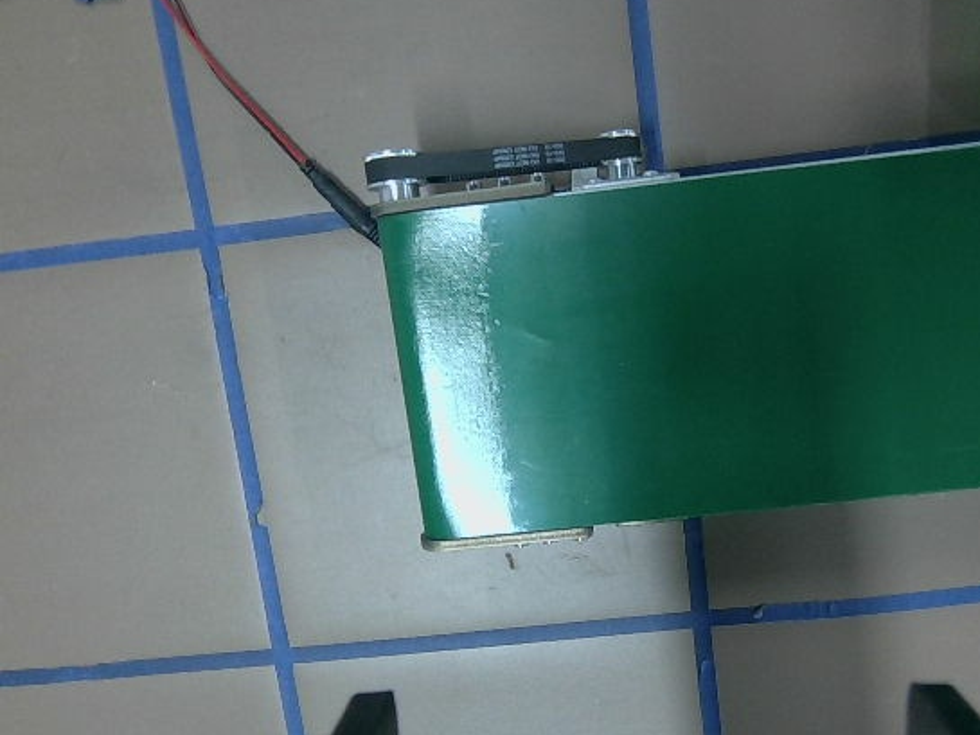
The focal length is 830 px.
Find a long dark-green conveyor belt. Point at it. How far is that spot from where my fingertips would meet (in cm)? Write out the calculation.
Where the fingertips would meet: pixel (644, 706), depth ≈ 16.0 cm
Long dark-green conveyor belt: pixel (908, 322), depth ≈ 36.2 cm
Ahead = object depth − fingertip depth = 36.2 − 16.0 = 20.2 cm
Right of the fingertips ≈ 13.0 cm
Down from the fingertips ≈ -9.5 cm
Total distance = √(ahead² + right² + down²) = √(20.2² + 13.0² + (-9.5)²) = 25.8 cm
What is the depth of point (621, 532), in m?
0.458
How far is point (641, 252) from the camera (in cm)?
36.2
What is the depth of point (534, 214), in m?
0.361
